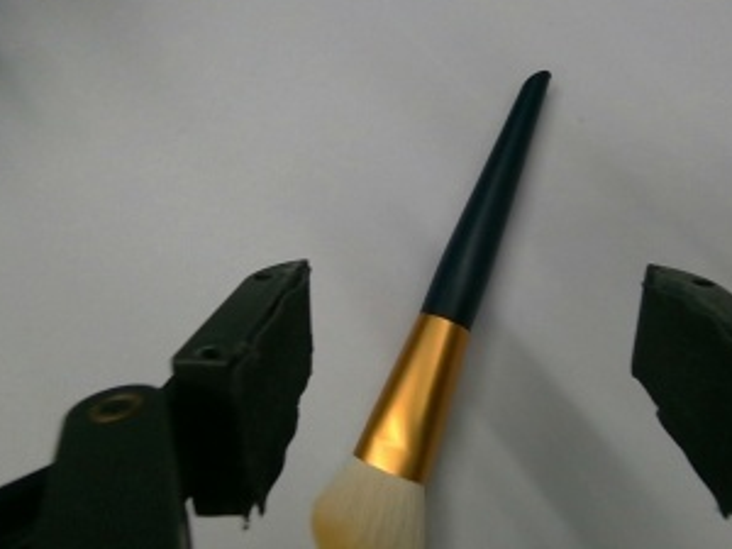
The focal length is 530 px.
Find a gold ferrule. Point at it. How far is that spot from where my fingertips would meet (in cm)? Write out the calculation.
Where the fingertips would meet: pixel (463, 286), depth ≈ 11.2 cm
Gold ferrule: pixel (398, 445), depth ≈ 15.1 cm
Forward = object depth - fingertip depth = 15.1 - 11.2 = 3.9 cm
Right of the fingertips ≈ -1.5 cm
Down from the fingertips ≈ 4.7 cm
Straight-line distance = sqrt(forward^2 + right^2 + down^2) = sqrt(3.9^2 + (-1.5)^2 + 4.7^2) = 6.3 cm
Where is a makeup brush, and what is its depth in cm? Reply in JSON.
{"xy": [369, 506], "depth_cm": 14.4}
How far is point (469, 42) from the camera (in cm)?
20.7
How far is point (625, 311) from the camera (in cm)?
16.8
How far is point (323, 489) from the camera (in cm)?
16.3
